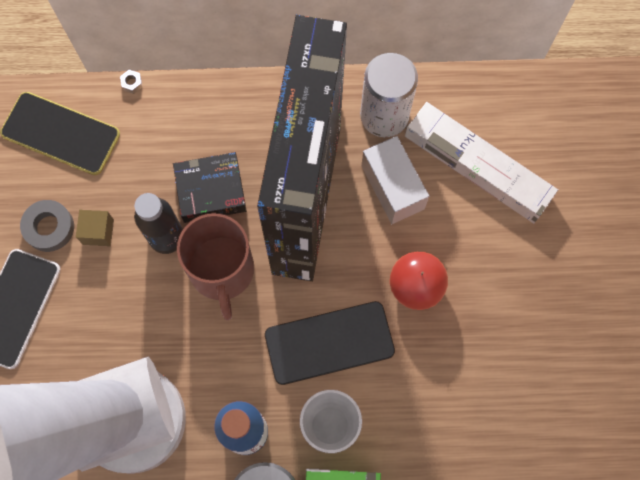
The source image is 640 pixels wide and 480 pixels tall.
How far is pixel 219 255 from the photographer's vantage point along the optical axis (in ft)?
3.812

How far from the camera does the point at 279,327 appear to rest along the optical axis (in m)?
1.133

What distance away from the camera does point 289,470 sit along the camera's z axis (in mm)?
1094

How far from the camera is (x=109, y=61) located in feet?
6.006

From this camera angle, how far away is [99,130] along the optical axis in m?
1.203

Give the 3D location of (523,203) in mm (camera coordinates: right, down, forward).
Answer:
(260, -47, 1151)

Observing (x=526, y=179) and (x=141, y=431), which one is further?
(x=526, y=179)

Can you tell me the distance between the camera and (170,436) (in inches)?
38.95

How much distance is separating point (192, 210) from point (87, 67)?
83.2 cm

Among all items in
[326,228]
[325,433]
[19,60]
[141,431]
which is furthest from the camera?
[19,60]

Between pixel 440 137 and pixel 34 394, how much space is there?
71.5 cm

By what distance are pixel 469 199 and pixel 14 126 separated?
0.614 meters

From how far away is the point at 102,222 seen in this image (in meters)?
1.139

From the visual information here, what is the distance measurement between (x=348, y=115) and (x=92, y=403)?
2.026ft

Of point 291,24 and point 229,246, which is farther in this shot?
point 291,24

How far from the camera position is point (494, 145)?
120.8cm

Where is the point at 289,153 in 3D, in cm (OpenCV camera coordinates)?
(-3.0, -8.6, 89.2)
